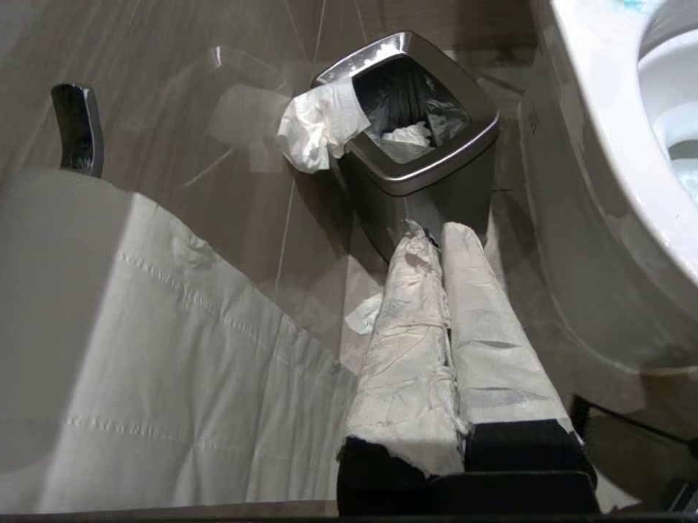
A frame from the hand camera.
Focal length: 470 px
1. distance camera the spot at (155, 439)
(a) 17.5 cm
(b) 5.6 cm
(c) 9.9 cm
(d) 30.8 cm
(a) 17.5 cm
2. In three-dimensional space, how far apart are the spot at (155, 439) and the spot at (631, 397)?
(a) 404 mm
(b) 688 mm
(b) 688 mm
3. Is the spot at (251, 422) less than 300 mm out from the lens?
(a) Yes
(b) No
(a) Yes
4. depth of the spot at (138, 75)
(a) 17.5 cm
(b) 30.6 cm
(b) 30.6 cm
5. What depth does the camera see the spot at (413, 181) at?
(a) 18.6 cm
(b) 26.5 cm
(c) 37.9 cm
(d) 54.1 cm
(d) 54.1 cm
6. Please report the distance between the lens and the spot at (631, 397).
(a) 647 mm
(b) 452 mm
(a) 647 mm
